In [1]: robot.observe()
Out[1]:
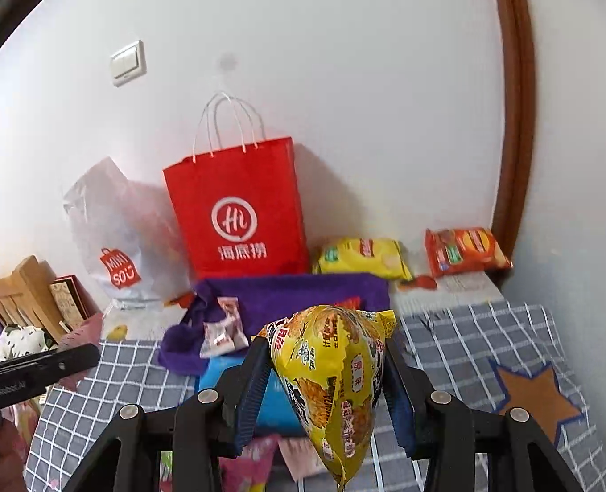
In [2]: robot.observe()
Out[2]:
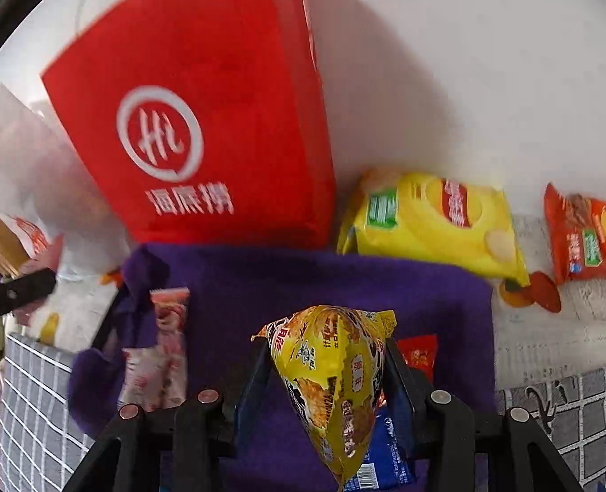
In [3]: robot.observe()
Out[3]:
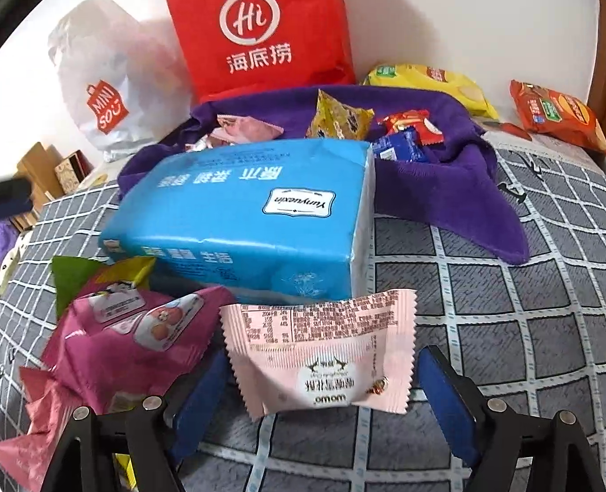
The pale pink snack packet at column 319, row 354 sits 9.7 centimetres from the camera.
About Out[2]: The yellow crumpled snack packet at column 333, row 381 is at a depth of 7.1 centimetres.
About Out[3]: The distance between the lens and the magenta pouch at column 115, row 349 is 7.8 centimetres.
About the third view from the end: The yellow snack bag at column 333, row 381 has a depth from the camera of 7.2 centimetres.
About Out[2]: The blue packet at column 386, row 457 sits 12.2 centimetres from the camera.
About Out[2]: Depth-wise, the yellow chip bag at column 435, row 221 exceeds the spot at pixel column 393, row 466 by 10.4 centimetres.
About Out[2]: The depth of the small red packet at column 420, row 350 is 16.5 centimetres.
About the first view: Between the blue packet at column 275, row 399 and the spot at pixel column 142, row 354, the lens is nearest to the blue packet at column 275, row 399.
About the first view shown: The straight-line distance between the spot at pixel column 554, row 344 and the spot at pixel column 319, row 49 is 66.9 centimetres.
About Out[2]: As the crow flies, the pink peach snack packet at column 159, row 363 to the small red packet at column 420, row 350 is 19.9 centimetres.
